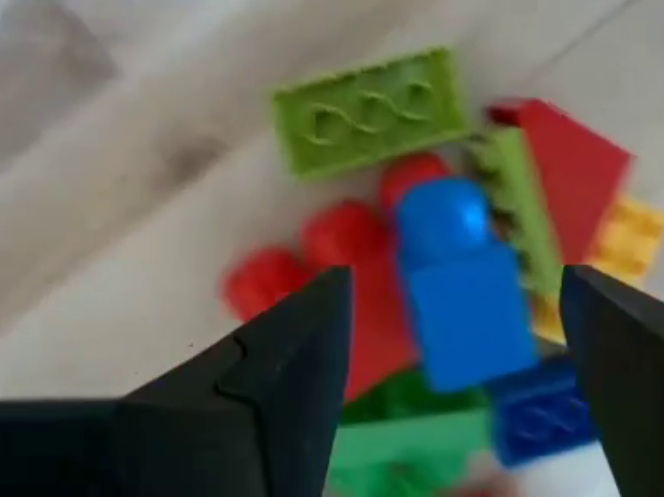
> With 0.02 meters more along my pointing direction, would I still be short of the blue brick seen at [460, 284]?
Yes
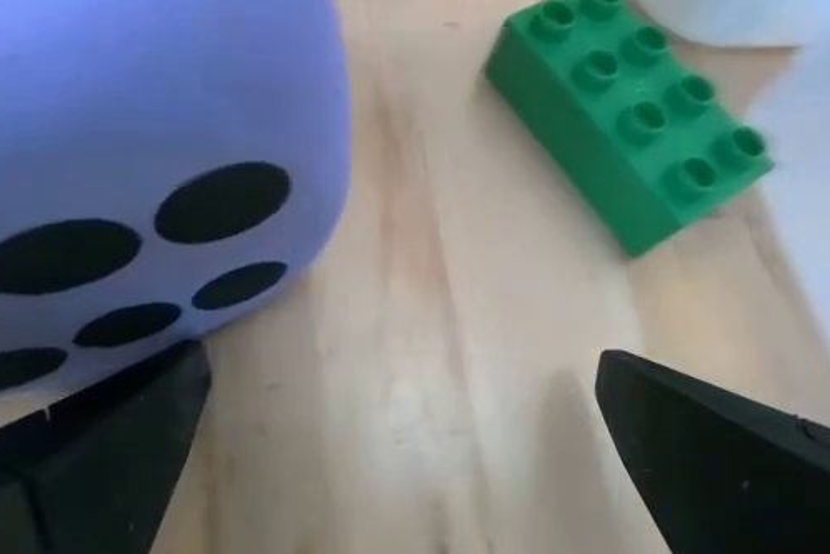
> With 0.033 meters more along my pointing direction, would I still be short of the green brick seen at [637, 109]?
No
